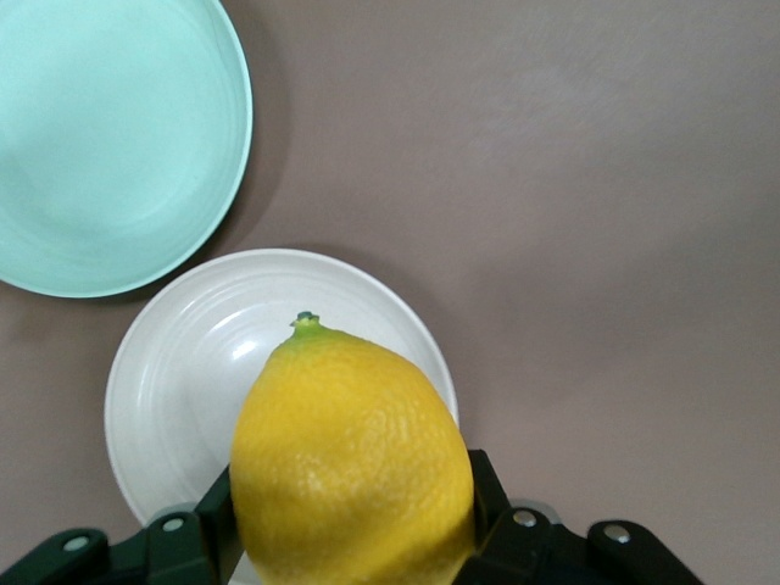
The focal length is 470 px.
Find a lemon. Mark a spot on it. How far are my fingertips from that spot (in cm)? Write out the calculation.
Where the fingertips would meet: pixel (361, 466), depth ≈ 16.4 cm
Lemon: pixel (354, 484), depth ≈ 11.0 cm
Ahead = object depth - fingertip depth = 11.0 - 16.4 = -5.4 cm
Right of the fingertips ≈ 0.2 cm
Down from the fingertips ≈ -1.5 cm
Total distance = sqrt(ahead^2 + right^2 + down^2) = sqrt((-5.4)^2 + 0.2^2 + (-1.5)^2) = 5.6 cm
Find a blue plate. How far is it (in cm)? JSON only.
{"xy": [126, 96], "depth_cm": 27.5}
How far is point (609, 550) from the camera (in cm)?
9.7
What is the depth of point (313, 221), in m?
0.282
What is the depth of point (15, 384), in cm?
30.6
